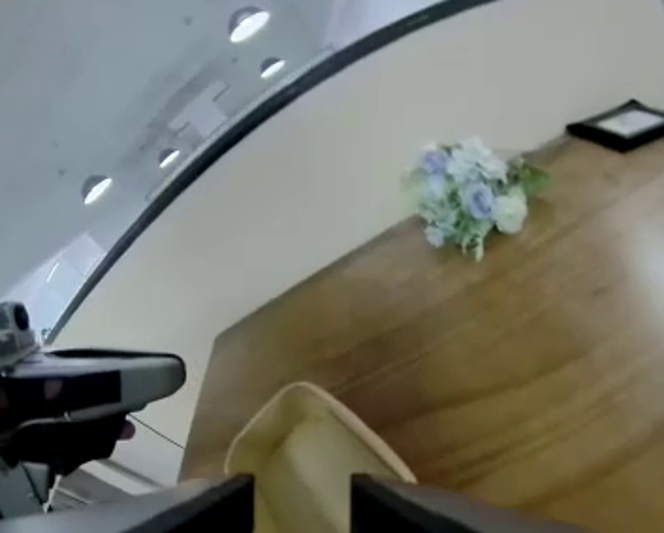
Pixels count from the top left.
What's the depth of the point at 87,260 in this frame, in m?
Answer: Roughly 4.442 metres.
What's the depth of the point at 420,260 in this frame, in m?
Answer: Roughly 0.386 metres.
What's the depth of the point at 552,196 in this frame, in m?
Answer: Roughly 0.343 metres.
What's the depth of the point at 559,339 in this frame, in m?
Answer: Roughly 0.199 metres.
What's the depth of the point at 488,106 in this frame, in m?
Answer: Roughly 0.434 metres.
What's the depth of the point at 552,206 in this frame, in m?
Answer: Roughly 0.329 metres.
